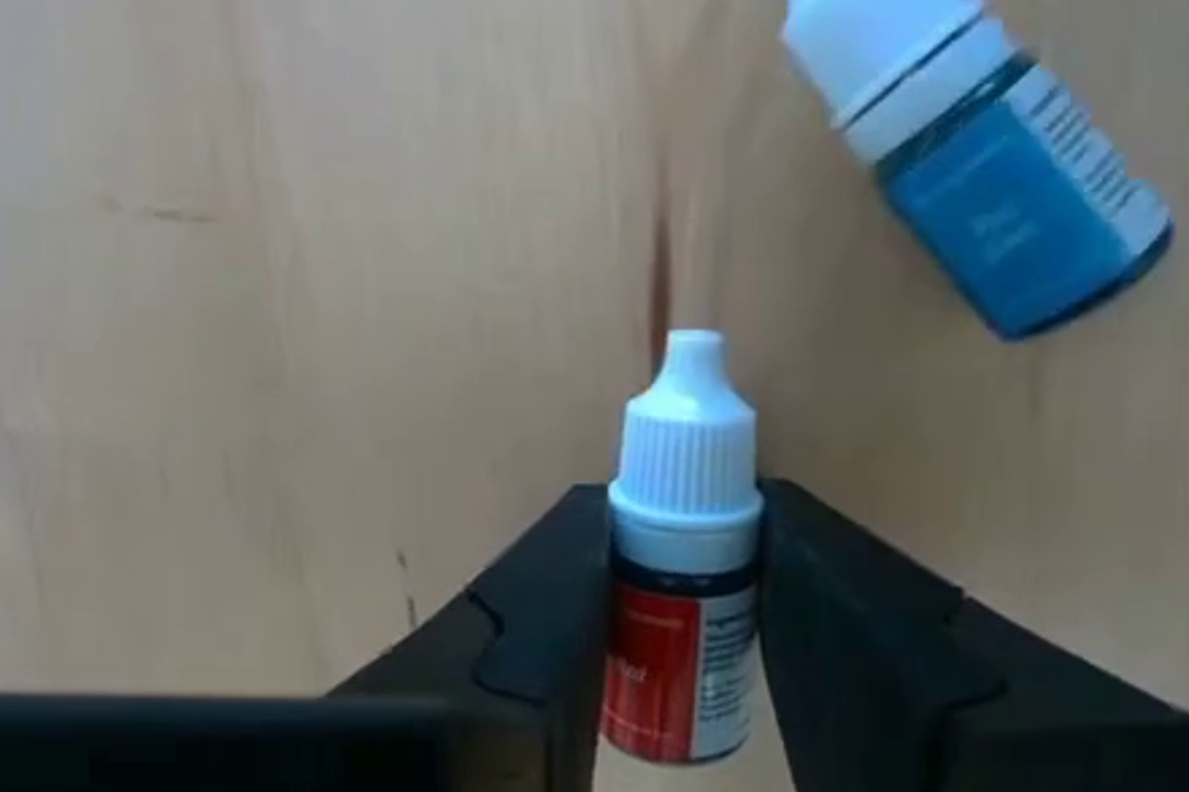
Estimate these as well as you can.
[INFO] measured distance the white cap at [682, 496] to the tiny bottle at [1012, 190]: 4 centimeters
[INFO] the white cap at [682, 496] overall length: 3 centimeters
